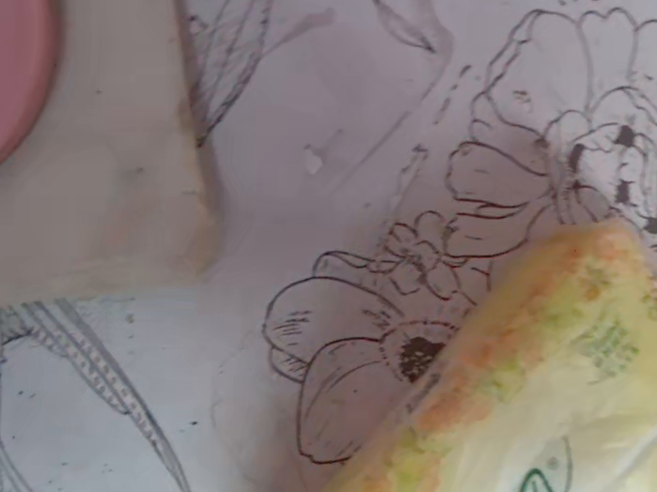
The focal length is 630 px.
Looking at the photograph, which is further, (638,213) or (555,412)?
(638,213)

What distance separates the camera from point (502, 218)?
0.605 feet

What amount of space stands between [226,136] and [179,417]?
0.070m

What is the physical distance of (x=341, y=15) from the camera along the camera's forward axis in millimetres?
183

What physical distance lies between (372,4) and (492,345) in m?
0.098

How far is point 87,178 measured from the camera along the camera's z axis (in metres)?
0.175

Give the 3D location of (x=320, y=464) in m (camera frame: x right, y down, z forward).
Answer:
(-0.001, 0.057, 0.179)

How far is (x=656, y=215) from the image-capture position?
0.617 feet

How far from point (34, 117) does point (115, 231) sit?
31mm

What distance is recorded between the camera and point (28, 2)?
16.7 cm

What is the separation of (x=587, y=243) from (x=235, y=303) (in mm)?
94

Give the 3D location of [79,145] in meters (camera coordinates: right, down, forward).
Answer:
(-0.058, -0.023, 0.175)

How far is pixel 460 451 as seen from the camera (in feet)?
0.457

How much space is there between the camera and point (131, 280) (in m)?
0.176

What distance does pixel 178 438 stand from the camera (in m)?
0.177

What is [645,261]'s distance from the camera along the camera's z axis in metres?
0.143

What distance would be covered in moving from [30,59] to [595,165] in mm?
152

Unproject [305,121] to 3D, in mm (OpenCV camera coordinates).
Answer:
(-4, -32, 181)

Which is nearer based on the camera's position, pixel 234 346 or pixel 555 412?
pixel 555 412

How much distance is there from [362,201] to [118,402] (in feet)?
0.260

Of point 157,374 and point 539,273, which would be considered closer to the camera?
point 539,273
